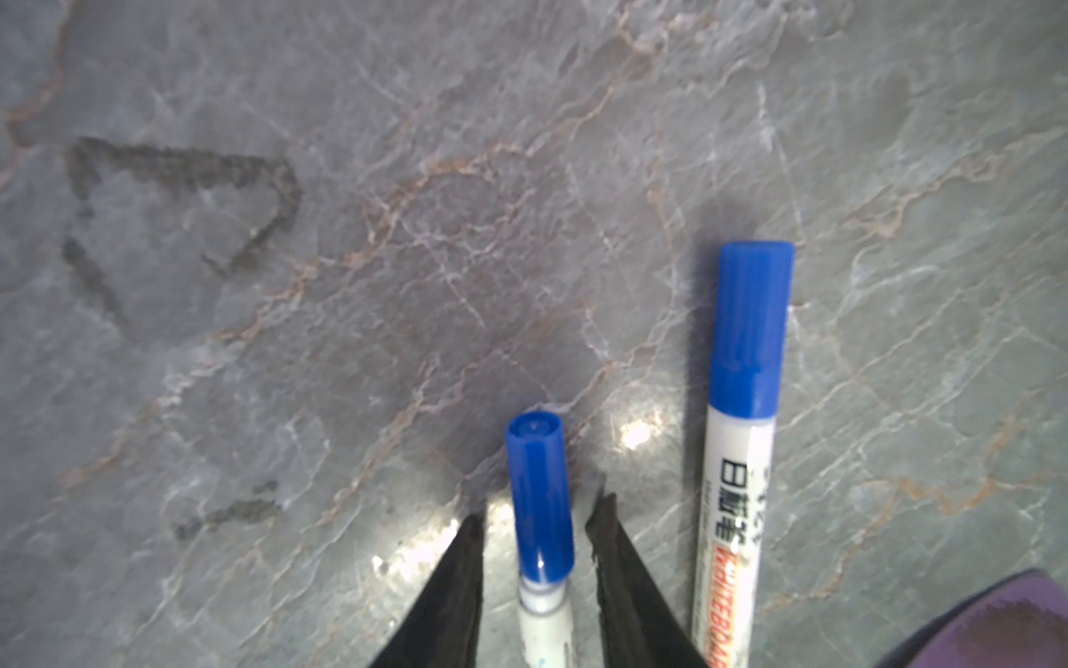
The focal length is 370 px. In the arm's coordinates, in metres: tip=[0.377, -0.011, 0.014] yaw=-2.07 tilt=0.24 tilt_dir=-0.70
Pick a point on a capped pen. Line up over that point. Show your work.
Capped pen: pixel (540, 496)
Spot straight below the gripper: (536, 535)
Gap right in the picture ≈ 0.000 m
Gap up in the picture ≈ 0.018 m
Picture right, in the arm's axes = (cos(yaw), sin(yaw)) = (cos(-2.07), sin(-2.07)) = (-0.479, -0.878)
Picture up, in the arm's axes = (-sin(yaw), cos(yaw)) = (0.878, -0.479)
Move = gap right * picture right + gap up * picture up = 0.000 * (-0.479, -0.878) + 0.018 * (0.878, -0.479) = (0.016, -0.009) m
New position = tip + move = (0.377, -0.011) + (0.016, -0.009) = (0.393, -0.020) m
Distance to move = sqrt(0.016^2 + (-0.009)^2) = 0.018 m
Lined up already (within 0.02 m)? 0.018 < 0.02, so yes
